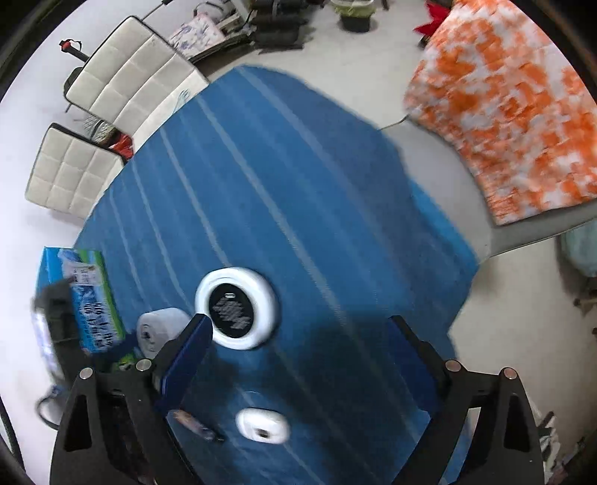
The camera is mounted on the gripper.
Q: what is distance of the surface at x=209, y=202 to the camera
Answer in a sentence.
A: The depth is 8.5 in.
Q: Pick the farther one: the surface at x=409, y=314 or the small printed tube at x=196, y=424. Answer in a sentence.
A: The small printed tube at x=196, y=424 is farther.
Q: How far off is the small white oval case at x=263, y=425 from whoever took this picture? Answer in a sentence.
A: It's about 7.0 in away.
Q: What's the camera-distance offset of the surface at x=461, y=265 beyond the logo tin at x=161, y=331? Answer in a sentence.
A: The surface at x=461, y=265 is 7.4 in farther back.
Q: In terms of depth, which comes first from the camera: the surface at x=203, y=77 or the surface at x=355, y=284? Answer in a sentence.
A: The surface at x=355, y=284 is closest.
